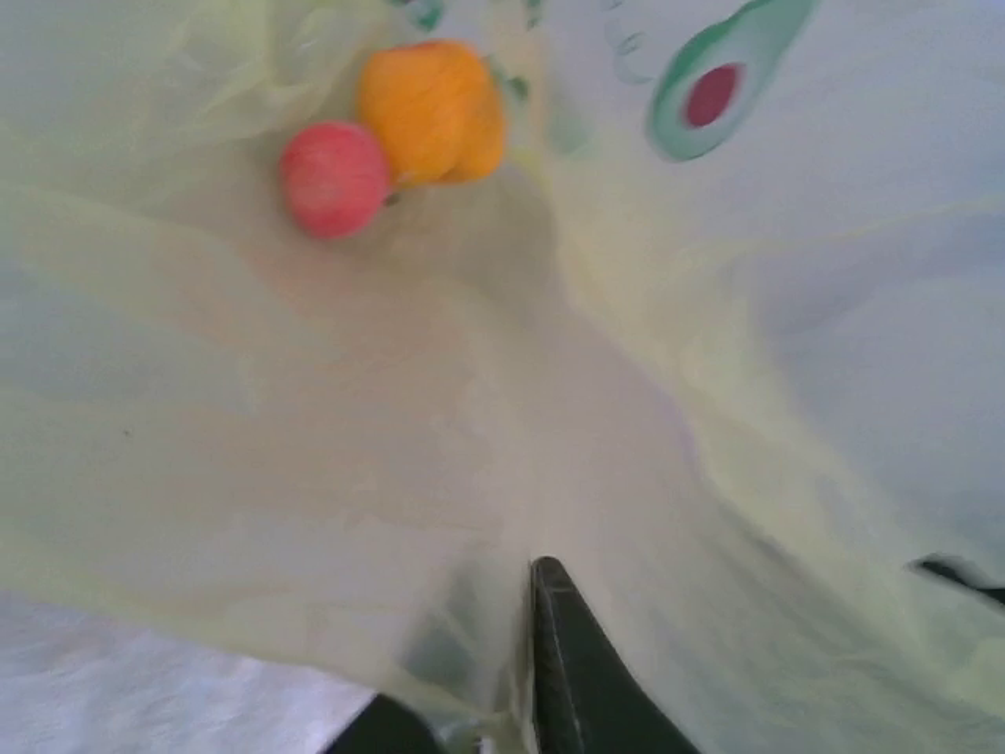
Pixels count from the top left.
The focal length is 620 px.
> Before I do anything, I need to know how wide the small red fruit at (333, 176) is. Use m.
approx. 0.042 m
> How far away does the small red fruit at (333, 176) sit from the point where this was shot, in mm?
approx. 228 mm
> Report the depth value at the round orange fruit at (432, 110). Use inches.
approx. 9.8 in
